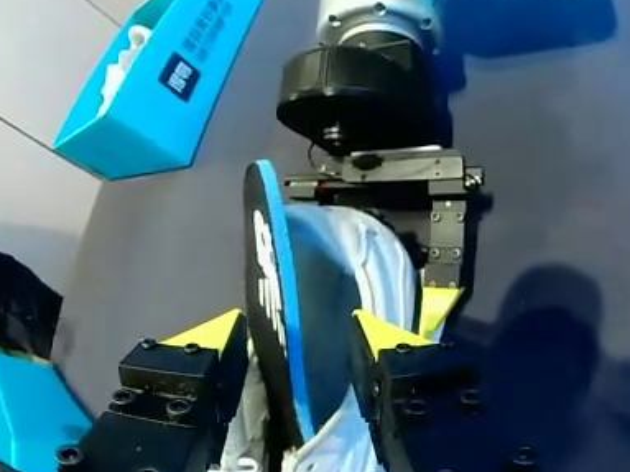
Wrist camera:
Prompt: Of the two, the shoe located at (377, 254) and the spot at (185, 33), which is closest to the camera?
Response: the shoe located at (377, 254)

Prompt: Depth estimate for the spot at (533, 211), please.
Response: 20.1 cm

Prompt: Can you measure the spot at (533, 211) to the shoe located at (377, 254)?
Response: 12.5 cm

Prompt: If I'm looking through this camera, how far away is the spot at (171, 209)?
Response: 43.0 cm

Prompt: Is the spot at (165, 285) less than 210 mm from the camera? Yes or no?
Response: no

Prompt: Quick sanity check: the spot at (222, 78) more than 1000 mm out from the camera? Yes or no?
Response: no

